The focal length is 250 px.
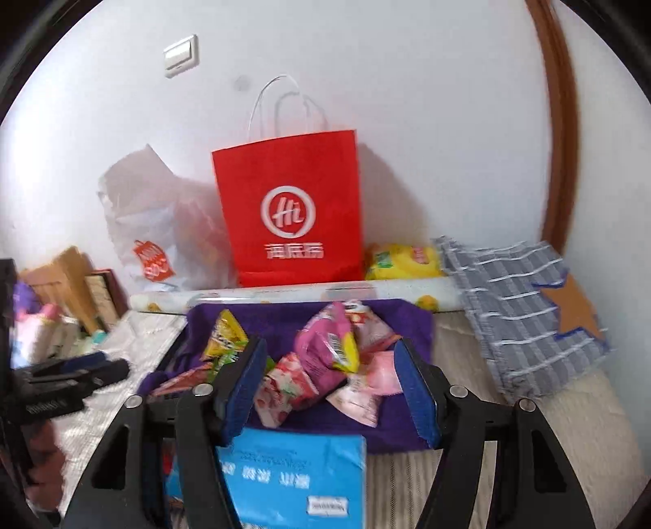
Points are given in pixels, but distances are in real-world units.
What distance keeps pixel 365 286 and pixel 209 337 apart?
10.11 inches

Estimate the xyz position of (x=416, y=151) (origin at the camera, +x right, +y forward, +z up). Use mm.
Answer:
(159, 403, 232)

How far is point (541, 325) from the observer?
0.27m

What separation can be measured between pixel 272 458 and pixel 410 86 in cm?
54.3

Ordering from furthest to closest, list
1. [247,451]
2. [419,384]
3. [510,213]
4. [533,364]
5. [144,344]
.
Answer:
1. [510,213]
2. [144,344]
3. [533,364]
4. [247,451]
5. [419,384]

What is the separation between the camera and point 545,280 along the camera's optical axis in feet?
1.08

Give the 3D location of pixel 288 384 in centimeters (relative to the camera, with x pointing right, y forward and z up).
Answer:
(-4.3, 23.7, -10.9)

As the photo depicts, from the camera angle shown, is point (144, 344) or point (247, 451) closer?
point (247, 451)

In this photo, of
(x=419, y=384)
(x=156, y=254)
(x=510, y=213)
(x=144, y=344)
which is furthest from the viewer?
(x=510, y=213)

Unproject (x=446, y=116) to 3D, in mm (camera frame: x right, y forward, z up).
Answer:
(214, 357, 296)

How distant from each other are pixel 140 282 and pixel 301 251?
0.36m

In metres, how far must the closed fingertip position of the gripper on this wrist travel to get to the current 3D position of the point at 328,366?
0.13

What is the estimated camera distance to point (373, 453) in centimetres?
19.4

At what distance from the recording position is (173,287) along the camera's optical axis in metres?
0.42

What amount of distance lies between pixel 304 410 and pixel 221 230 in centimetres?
38.1

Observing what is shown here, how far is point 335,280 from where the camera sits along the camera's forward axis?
1.383 ft

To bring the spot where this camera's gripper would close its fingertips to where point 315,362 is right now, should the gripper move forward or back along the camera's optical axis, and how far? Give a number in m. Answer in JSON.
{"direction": "forward", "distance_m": 0.120}

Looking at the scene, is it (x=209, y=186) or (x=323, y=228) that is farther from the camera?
(x=209, y=186)

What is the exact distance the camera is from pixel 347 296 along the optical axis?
1.213 feet

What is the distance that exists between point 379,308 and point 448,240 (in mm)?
168

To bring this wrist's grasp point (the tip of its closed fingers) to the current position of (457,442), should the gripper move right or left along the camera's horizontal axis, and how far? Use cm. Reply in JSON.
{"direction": "right", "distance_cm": 3.3}

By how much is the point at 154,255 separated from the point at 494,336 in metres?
0.56

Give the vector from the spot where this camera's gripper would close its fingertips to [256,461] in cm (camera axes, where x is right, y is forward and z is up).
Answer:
(-5.7, 1.5, -10.1)

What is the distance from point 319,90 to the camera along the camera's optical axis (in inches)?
13.86

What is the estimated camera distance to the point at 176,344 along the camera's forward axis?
304mm

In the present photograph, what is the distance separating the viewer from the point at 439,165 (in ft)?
1.35

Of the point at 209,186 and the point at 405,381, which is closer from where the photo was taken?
the point at 405,381
